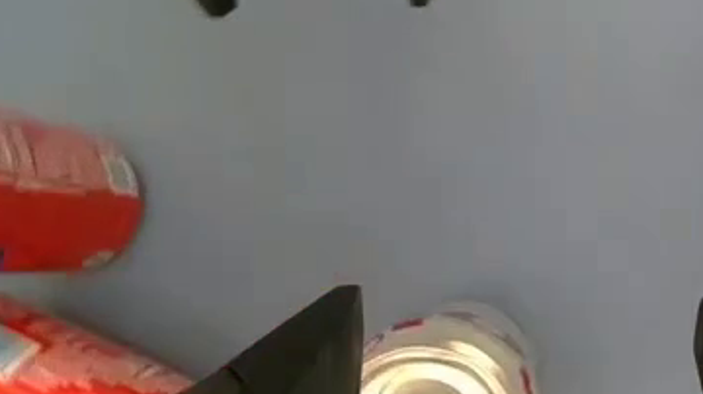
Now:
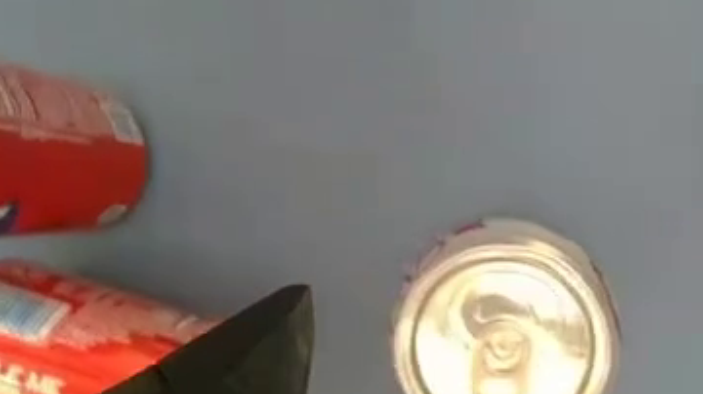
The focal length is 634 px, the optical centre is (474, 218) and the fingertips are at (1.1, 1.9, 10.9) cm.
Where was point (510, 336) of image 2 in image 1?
out of view
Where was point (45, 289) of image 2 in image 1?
[20, 326]
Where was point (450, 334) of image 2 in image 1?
out of view
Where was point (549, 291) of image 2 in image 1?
out of view
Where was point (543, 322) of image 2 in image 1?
out of view
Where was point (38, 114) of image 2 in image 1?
[36, 166]
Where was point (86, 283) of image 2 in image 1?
[61, 324]
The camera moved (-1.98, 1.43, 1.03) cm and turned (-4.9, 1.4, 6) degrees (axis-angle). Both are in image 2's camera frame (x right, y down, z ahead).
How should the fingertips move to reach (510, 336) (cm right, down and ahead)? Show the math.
Match in image 1: out of view, so can't triangulate
Depth by eye: about 16.6 cm
Right of the camera = (x - centre x) * depth / focal length = (510 - 474) * 16.6 / 634 = 0.9 cm
Down from the camera = (y - centre y) * depth / focal length = (336 - 218) * 16.6 / 634 = 3.1 cm
From the fingertips = (right, down, depth) - fingertips = (0.9, 3.1, 16.6) - (1.1, 1.9, 10.9) = (-0.2, 1.2, 5.7) cm
Would closing now pinch that exact spot? no
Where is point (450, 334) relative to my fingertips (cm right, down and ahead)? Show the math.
Match in image 1: out of view, so can't triangulate
Depth by eye: about 16.5 cm
Right of the camera = (x - centre x) * depth / focal length = (450 - 474) * 16.5 / 634 = -0.6 cm
Down from the camera = (y - centre y) * depth / focal length = (334 - 218) * 16.5 / 634 = 3.0 cm
From the fingertips = (right, down, depth) - fingertips = (-0.6, 3.0, 16.5) - (1.1, 1.9, 10.9) = (-1.7, 1.1, 5.6) cm
Would closing now pinch that exact spot? no
